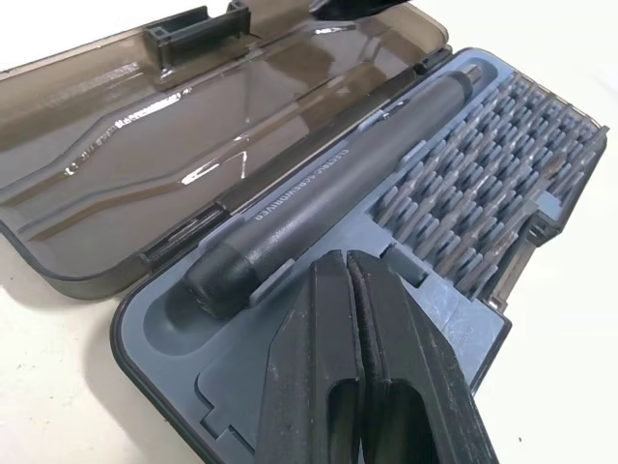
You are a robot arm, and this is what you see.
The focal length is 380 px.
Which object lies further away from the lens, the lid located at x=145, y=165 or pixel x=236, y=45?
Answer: Pixel x=236, y=45
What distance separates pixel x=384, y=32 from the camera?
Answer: Approx. 19.3 centimeters
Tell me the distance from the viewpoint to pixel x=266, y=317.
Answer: Approx. 10.0 centimeters
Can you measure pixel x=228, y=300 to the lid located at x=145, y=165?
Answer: Approx. 5.6 centimeters
